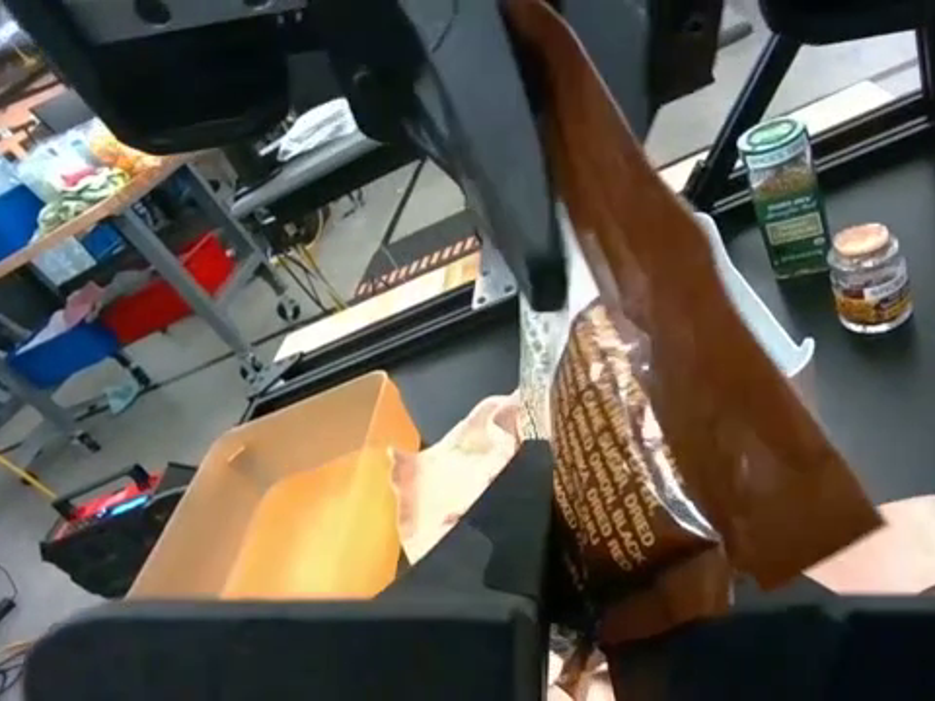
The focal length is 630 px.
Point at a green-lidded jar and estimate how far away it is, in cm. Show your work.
Pixel: (776, 152)
Edge pixels: (767, 121), (808, 273)
Size in the image = √((808 - 767)² + (273 - 121)²) = 157 px
True size ≈ 11.4 cm
Depth = focal length × true size / size in the image = 630 × 11.4 / 157 = 45.7 cm
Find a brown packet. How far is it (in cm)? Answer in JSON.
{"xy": [750, 503], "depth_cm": 5.5}
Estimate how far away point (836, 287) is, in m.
0.397
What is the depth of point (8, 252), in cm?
264.2
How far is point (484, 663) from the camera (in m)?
0.035
